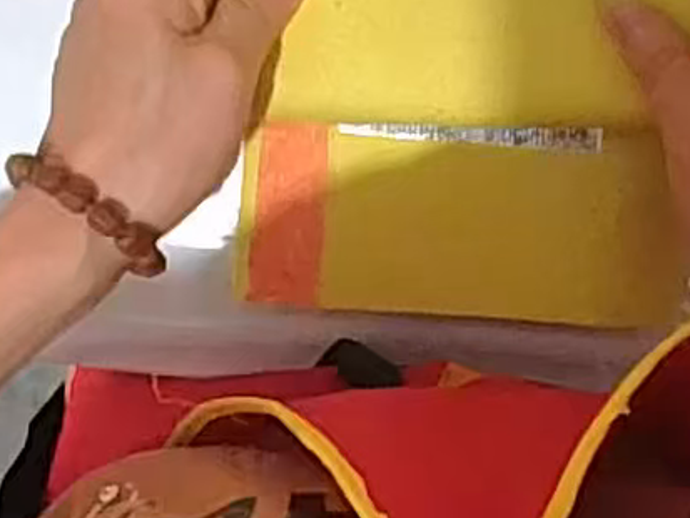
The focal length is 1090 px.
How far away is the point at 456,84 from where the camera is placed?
0.351m

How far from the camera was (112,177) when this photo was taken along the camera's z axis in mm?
304

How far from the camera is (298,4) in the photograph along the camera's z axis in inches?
13.68

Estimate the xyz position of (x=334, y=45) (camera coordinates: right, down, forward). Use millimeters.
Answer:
(-3, -69, 350)

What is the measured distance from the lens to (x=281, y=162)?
14.67 inches

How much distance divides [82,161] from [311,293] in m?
0.101

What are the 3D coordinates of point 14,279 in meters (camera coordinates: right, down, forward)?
(-0.087, 0.005, 0.299)

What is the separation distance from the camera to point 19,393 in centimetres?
59.7

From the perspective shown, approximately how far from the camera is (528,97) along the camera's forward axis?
348 millimetres

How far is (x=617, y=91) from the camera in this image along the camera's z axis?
340 mm

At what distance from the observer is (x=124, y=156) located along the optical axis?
0.304 metres

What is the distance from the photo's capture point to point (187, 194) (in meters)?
0.310

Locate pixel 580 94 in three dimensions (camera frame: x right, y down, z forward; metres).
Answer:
(0.076, -0.053, 0.344)
